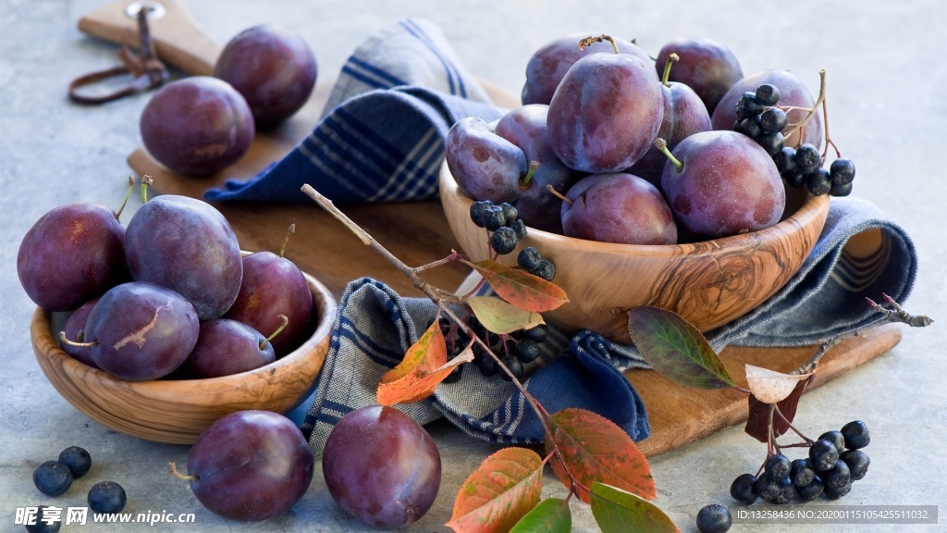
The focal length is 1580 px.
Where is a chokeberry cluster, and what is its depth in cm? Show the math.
Position in the image: (810, 470)
Endpoints: (735, 499), (869, 440)
Span in the image = sqrt((869 - 735)^2 + (499 - 440)^2) = 146 px
Physical span: about 5.4 cm
Distance = focal length * physical span / span in the image = 1580 * 5.4 / 146 = 58.4 cm
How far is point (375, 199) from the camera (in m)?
0.77
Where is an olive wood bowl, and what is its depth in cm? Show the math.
Position in the image: (658, 268)
Endpoints: (462, 249), (797, 268)
Span in the image = sqrt((797 - 462)^2 + (268 - 249)^2) = 336 px
Physical span: about 12.8 cm
Distance = focal length * physical span / span in the image = 1580 * 12.8 / 336 = 60.2 cm
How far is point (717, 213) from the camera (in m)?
0.59
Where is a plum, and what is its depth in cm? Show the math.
Position in the image: (250, 464)
Endpoints: (180, 477), (311, 455)
Span in the image = sqrt((311 - 180)^2 + (477 - 455)^2) = 133 px
Physical span: about 4.6 cm
Distance = focal length * physical span / span in the image = 1580 * 4.6 / 133 = 54.6 cm
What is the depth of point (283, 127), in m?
0.85
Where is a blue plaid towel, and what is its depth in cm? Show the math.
Position in the image: (575, 367)
Endpoints: (211, 191), (904, 299)
Span in the image = sqrt((904 - 211)^2 + (299 - 191)^2) = 701 px
Physical span: about 30.2 cm
Distance = focal length * physical span / span in the image = 1580 * 30.2 / 701 = 68.1 cm
